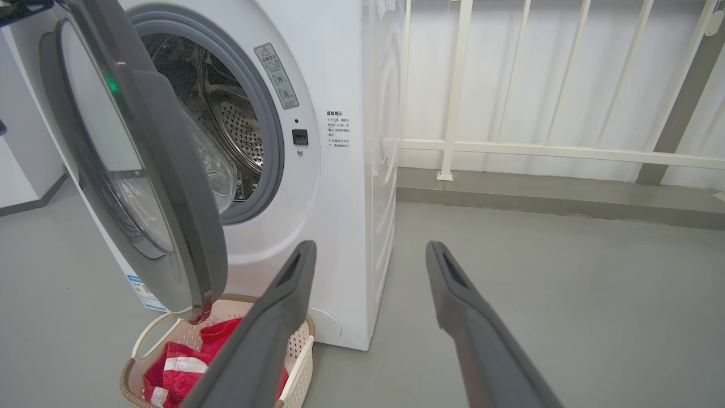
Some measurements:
> For this image, determine the depth of the point at (599, 222). Answer in millimeters.
1122 mm
> Work out which of the point at (326, 62) and the point at (81, 276) is closer to the camera.
the point at (326, 62)
> Camera-to-point at (597, 139) range (millimeters)?
1164 mm
> Of the point at (541, 84) and the point at (606, 393), which one is farther from the camera?
the point at (541, 84)
> How far is the point at (326, 62) to the point at (597, 139) (millimeters)?
1363 mm
